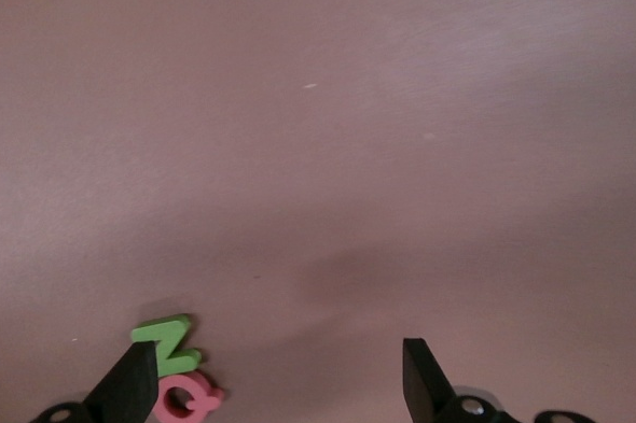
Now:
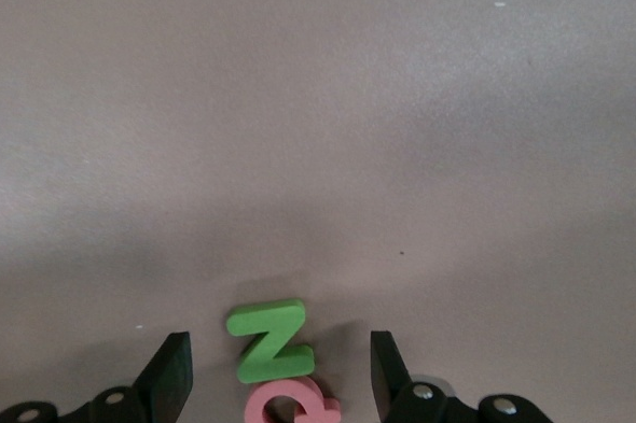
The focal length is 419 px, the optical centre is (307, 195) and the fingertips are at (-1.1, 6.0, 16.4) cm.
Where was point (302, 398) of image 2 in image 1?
[190, 388]
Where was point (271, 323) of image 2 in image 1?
[162, 333]
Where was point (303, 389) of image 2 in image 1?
[190, 381]
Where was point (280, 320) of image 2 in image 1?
[168, 330]
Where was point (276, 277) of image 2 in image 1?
[166, 298]
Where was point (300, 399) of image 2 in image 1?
[189, 389]
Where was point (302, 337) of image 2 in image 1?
[187, 343]
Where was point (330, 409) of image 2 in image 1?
[211, 396]
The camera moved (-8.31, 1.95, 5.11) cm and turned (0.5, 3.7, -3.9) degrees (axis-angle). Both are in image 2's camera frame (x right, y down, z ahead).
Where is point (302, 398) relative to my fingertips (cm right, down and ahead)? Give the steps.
In image 1: (190, 388)
Lens distortion: small
With the camera's turn undone = (190, 388) rotated by (-0.5, -3.7, 3.9) degrees = (146, 387)
Disparity in x = 146 - 302 = -156 px
Pixels from centre = 146 - 307 = -161 px
Depth = (focal length * move right - pixels from centre * move ahead) / disparity = (419 * (-8.31) - (-161) * 5.11) / (-156) = (-3481.89 - (-822.71)) / (-156) = -2659.18 / (-156) = 17.0 cm
Right of the camera = (x - centre x) * depth / focal length = (302 - 307) * 17.0 / 419 = -0.2 cm
Down from the camera = (y - centre y) * depth / focal length = (398 - 195) * 17.0 / 419 = 8.2 cm
Offset = (right, down, depth) - fingertips = (-0.2, 8.2, 17.0) - (-1.1, 6.0, 16.4) = (0.9, 2.2, 0.6) cm
Would closing now pinch that exact spot? no
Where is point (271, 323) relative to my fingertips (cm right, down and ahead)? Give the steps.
In image 1: (162, 333)
Lens distortion: small
With the camera's turn undone = (162, 333) rotated by (-0.5, -3.7, 3.9) degrees = (121, 329)
Disparity in x = 121 - 271 = -150 px
Pixels from centre = 121 - 307 = -186 px
Depth = (focal length * move right - pixels from centre * move ahead) / disparity = (419 * (-8.31) - (-186) * 5.11) / (-150) = (-3481.89 - (-950.46)) / (-150) = -2531.43 / (-150) = 16.9 cm
Right of the camera = (x - centre x) * depth / focal length = (271 - 307) * 16.9 / 419 = -1.5 cm
Down from the camera = (y - centre y) * depth / focal length = (323 - 195) * 16.9 / 419 = 5.2 cm
Offset = (right, down, depth) - fingertips = (-1.5, 5.2, 16.9) - (-1.1, 6.0, 16.4) = (-0.4, -0.8, 0.5) cm
Would closing now pinch that exact spot? maybe
